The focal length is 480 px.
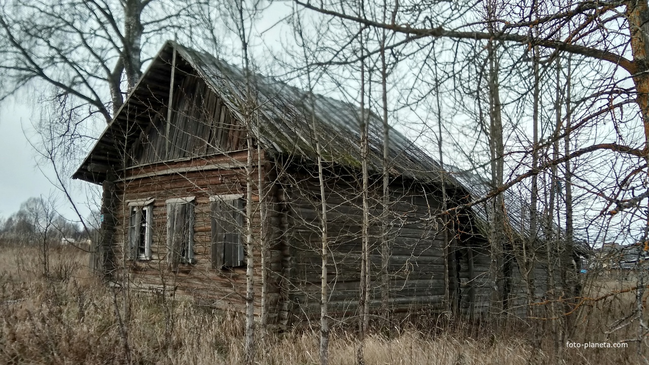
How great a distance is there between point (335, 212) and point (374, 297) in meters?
1.98

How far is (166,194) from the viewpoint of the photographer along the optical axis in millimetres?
10602

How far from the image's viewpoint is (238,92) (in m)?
7.72

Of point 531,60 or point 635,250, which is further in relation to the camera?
point 635,250

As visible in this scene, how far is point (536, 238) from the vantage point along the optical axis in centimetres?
788

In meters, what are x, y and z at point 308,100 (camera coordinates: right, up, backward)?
(-0.15, 0.78, -4.58)

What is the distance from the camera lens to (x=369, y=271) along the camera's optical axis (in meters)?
7.38

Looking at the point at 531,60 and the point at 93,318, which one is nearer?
the point at 531,60

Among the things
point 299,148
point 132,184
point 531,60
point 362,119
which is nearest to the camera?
point 531,60

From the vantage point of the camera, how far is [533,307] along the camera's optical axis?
8.40 metres

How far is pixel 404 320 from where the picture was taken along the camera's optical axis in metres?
8.20

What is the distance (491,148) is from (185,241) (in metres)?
5.99

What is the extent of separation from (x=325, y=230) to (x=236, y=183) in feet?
9.37

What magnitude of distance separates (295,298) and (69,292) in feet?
16.7

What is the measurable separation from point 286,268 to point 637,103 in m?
5.76

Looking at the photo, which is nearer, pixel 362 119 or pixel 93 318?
pixel 362 119

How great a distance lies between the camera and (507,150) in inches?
229

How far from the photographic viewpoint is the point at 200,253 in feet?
31.3

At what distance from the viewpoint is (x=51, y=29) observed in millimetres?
15945

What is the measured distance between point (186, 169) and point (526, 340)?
690cm

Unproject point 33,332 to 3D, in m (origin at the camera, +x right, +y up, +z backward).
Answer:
(-3.73, -1.92, -6.13)

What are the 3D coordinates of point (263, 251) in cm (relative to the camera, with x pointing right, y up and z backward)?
(-77, -87, -600)

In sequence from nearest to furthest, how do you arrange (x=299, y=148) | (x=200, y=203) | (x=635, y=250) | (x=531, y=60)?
(x=531, y=60) → (x=635, y=250) → (x=299, y=148) → (x=200, y=203)
